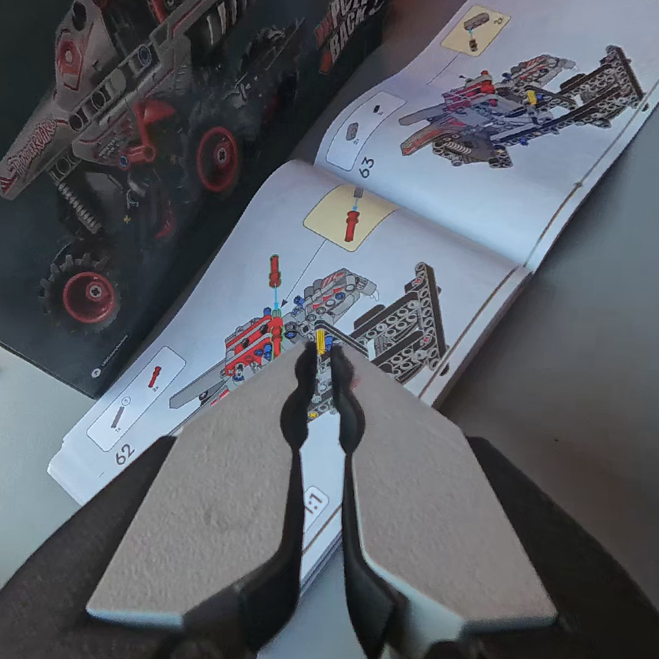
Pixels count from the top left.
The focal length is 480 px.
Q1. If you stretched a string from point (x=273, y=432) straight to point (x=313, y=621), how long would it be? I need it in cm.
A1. 11.5

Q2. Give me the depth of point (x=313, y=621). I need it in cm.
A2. 16.8

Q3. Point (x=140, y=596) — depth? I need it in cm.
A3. 6.2

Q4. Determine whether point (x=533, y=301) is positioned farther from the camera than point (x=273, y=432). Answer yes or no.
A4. Yes.

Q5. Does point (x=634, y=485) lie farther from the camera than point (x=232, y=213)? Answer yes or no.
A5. No.

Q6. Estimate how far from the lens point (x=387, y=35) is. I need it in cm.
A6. 31.7

